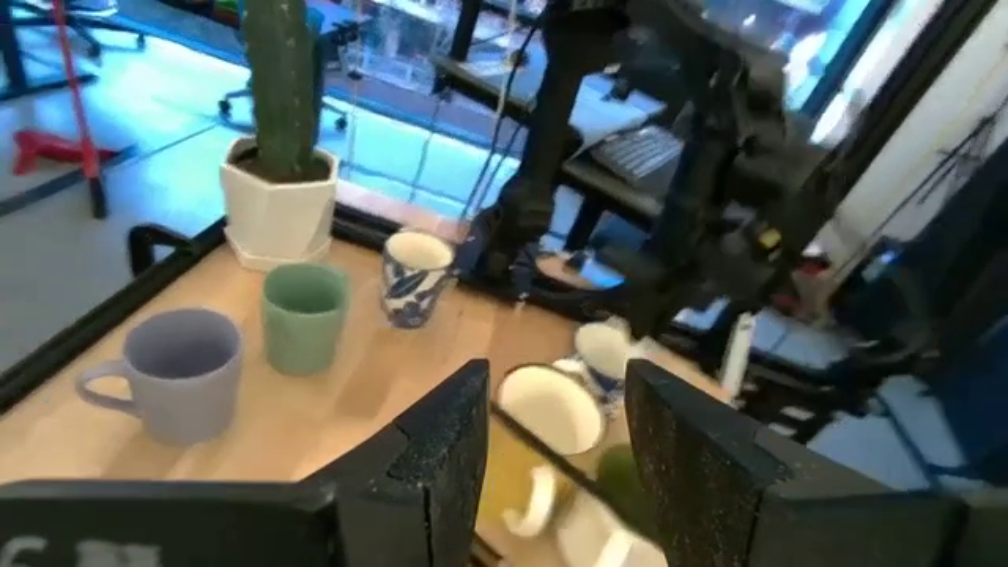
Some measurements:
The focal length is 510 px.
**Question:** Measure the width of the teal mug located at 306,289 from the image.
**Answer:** about 7.8cm

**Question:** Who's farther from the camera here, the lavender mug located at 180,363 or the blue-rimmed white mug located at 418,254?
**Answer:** the blue-rimmed white mug

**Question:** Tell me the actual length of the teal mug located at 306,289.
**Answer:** about 12.0cm

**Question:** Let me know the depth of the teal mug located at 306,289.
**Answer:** about 56.0cm

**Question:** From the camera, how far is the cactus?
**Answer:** about 51.8cm

